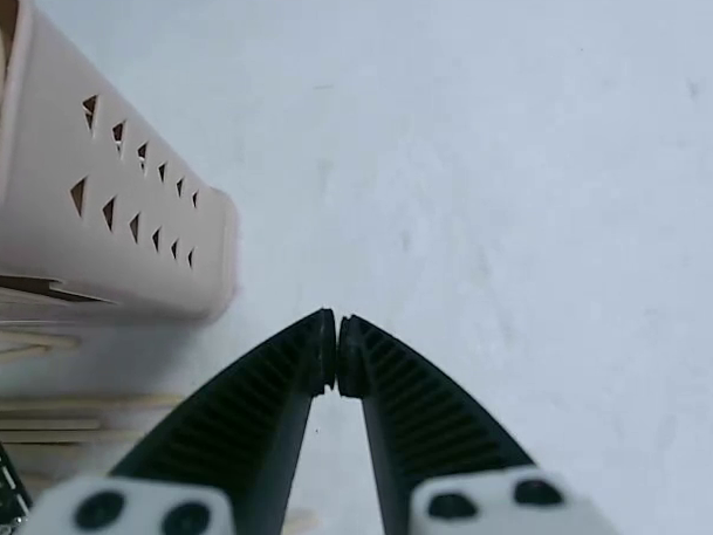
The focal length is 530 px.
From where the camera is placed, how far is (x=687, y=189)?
258 mm

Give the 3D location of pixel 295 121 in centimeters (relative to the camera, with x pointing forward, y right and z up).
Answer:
(29.4, -3.4, 8.1)

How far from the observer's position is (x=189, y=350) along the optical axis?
0.897ft

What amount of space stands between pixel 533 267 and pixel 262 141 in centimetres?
16.0

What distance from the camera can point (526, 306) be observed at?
0.842ft

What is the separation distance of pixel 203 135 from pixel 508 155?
0.169m

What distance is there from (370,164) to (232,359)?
4.92 inches

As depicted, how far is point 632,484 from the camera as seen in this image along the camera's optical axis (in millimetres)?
237

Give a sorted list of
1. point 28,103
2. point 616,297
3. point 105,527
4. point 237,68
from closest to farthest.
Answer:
point 105,527, point 28,103, point 616,297, point 237,68

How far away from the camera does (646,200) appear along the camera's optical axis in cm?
26.0

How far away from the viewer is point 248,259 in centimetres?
28.0

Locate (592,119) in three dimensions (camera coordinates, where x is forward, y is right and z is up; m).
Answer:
(0.272, 0.123, 0.077)

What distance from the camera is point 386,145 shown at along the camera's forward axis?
284 mm

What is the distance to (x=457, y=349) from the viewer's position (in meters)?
0.256

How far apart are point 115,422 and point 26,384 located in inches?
2.16

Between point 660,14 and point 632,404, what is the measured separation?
20.7 cm

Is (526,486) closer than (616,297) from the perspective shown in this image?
Yes

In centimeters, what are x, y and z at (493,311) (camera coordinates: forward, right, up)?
(25.8, 6.7, -2.2)

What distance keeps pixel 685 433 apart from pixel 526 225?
0.390 feet

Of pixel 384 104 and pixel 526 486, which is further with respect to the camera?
pixel 384 104

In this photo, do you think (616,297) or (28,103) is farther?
(616,297)

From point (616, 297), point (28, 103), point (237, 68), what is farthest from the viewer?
point (237, 68)

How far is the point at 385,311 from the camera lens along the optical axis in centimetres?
26.5
